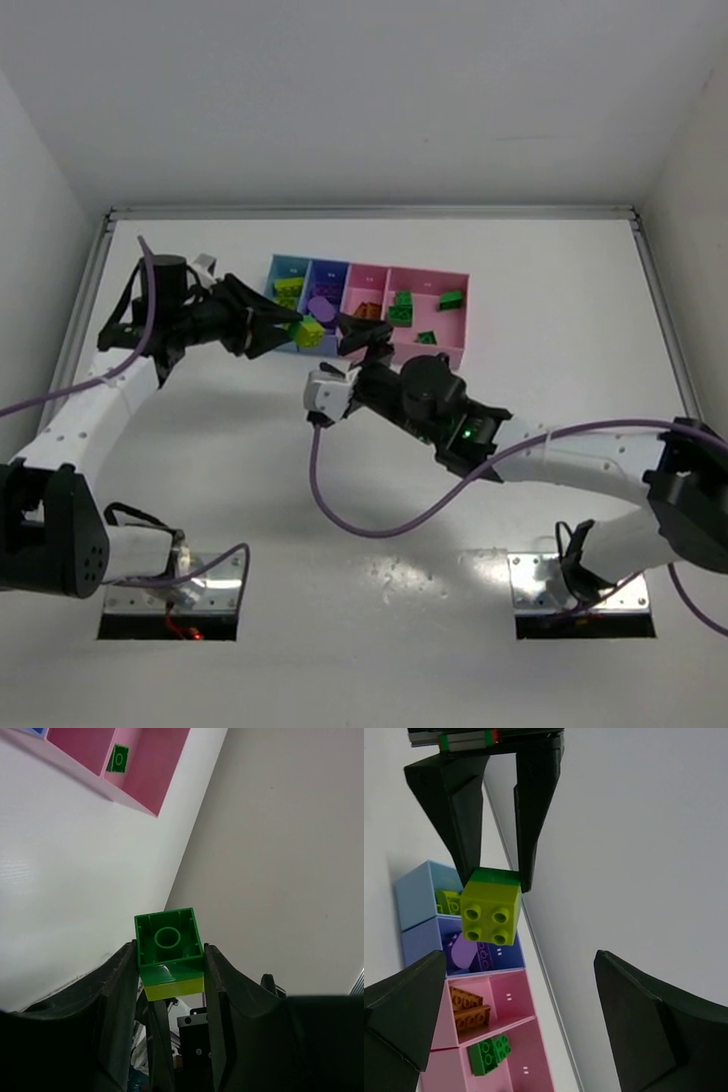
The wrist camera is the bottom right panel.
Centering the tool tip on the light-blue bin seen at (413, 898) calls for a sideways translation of 137 mm to the left.
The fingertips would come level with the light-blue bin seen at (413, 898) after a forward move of 182 mm.
